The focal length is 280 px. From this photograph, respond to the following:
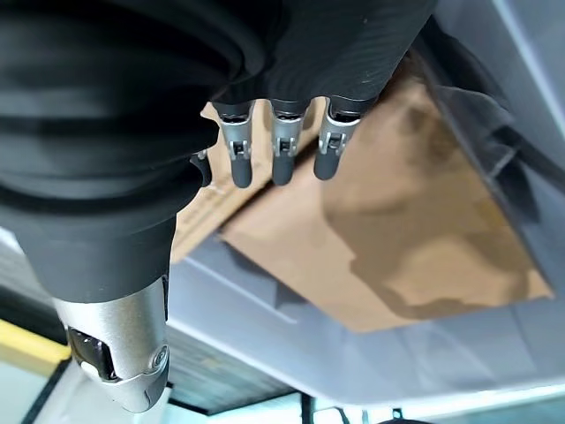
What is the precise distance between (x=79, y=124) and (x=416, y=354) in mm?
523

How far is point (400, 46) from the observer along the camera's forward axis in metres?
0.079

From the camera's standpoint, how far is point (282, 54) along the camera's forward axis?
0.254 ft

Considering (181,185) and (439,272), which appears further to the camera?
(439,272)

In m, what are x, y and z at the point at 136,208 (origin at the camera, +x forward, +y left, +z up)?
(0.059, 0.028, 0.004)

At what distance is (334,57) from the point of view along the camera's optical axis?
0.266ft

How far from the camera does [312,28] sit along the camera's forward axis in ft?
0.227

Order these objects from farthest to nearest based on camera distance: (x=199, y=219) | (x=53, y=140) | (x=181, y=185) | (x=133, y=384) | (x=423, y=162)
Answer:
1. (x=199, y=219)
2. (x=423, y=162)
3. (x=133, y=384)
4. (x=181, y=185)
5. (x=53, y=140)

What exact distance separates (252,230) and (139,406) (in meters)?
0.241

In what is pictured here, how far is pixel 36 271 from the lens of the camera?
0.071 m

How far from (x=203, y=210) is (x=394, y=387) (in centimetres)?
40.6

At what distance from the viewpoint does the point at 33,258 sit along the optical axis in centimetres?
6.6

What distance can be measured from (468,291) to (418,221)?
5.70 inches

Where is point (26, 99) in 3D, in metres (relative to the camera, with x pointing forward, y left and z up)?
(0.042, 0.037, 0.019)

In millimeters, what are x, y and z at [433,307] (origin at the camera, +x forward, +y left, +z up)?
(393, -231, -116)

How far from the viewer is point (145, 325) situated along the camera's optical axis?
0.088m

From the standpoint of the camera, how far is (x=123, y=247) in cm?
6.7

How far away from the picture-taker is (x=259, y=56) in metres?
0.065

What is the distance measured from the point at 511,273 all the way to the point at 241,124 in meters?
0.357

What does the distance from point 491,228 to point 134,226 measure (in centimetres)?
33.5

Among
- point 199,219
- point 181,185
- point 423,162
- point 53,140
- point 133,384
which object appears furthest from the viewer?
point 199,219

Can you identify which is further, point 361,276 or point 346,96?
point 361,276

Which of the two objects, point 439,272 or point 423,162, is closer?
point 423,162
